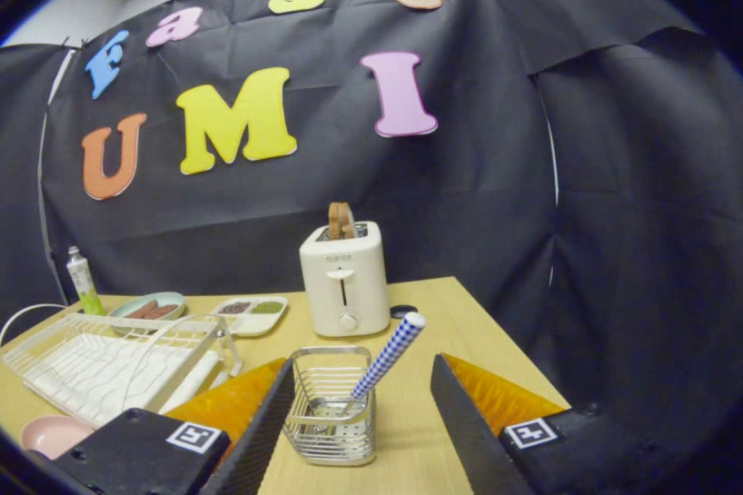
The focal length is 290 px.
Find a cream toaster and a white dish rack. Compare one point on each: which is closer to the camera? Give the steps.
Cream toaster: pixel (343, 269), depth ≈ 38.3 cm
White dish rack: pixel (133, 366), depth ≈ 31.1 cm
Compare the depths: 31.1 < 38.3
Answer: white dish rack
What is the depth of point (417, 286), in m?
0.602
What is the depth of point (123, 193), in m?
0.645
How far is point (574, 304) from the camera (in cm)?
66.8
